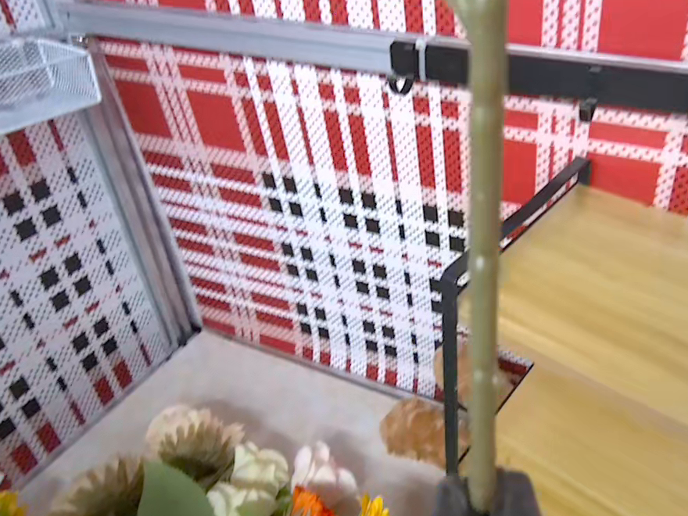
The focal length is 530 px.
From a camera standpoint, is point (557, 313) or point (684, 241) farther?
point (684, 241)

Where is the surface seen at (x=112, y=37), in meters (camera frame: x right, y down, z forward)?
(-0.262, -0.246, 0.696)

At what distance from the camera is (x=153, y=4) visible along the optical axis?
0.630 meters

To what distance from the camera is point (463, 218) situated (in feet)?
1.866

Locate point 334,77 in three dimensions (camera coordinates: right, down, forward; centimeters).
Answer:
(-0.6, -17.6, 55.4)

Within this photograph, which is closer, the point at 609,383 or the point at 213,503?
the point at 609,383

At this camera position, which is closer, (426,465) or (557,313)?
(557,313)

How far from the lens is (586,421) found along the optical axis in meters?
0.451

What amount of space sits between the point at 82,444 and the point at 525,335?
2.160 ft

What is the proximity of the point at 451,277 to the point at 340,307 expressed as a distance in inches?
17.92

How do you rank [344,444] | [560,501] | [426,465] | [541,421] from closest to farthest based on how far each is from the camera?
1. [560,501]
2. [541,421]
3. [426,465]
4. [344,444]

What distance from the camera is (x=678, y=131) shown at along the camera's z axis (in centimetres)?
38.8

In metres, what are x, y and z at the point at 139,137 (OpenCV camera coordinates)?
(-0.259, -0.152, 0.782)

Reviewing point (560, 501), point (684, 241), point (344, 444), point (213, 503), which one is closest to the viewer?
point (684, 241)

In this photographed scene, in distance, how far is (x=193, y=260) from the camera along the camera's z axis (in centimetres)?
88.7

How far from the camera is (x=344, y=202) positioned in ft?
2.146

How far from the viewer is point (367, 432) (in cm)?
71.2

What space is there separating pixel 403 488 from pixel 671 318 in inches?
16.73

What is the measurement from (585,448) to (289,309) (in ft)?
1.635

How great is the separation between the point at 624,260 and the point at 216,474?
0.503 m

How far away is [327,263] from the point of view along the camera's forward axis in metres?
0.733

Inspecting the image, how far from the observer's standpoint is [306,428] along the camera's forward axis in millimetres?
737

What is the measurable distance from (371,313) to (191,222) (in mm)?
292
